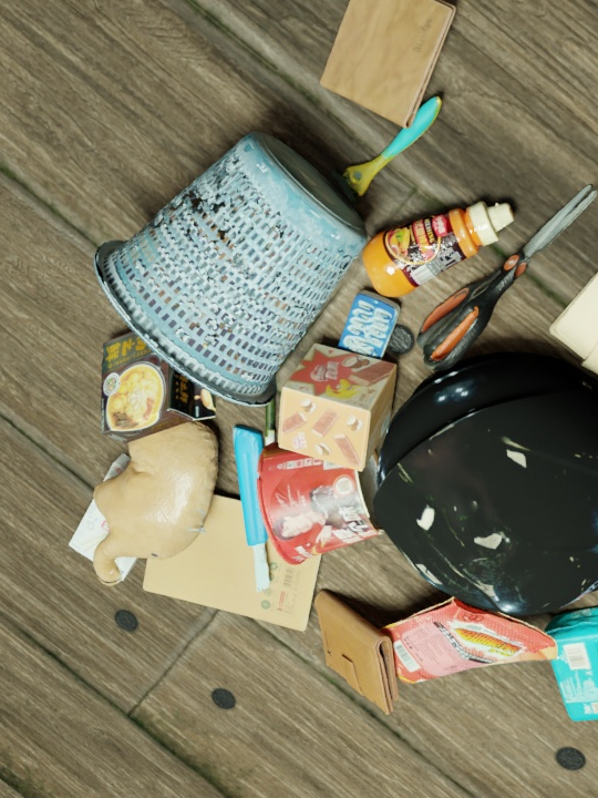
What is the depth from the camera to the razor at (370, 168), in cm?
97.6
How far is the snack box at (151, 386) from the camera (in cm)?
112.1
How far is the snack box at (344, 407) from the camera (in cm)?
104.7
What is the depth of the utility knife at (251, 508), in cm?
118.5
